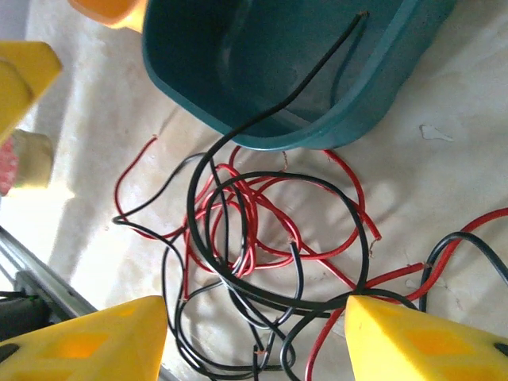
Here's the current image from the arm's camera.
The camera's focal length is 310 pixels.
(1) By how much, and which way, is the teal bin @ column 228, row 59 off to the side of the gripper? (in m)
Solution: 0.020 m to the left
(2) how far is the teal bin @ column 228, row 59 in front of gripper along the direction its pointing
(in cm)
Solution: 18.9 cm
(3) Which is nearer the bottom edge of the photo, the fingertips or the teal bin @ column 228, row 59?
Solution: the fingertips
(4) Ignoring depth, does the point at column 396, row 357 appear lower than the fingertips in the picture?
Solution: yes
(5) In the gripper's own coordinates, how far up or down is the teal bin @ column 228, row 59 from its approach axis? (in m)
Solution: 0.062 m up
